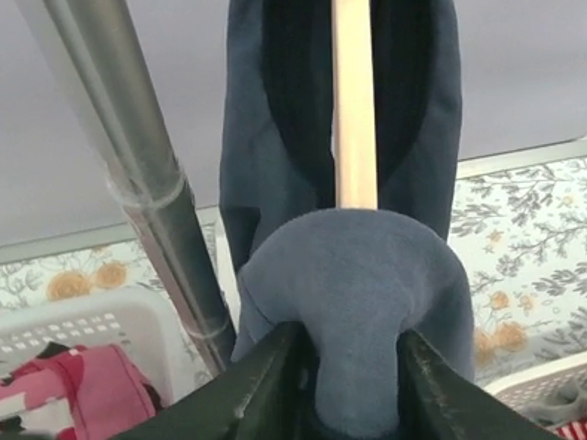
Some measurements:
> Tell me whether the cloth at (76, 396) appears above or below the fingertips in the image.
below
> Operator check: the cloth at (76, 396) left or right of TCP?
left
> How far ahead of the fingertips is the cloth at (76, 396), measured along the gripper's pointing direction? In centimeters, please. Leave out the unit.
12.0
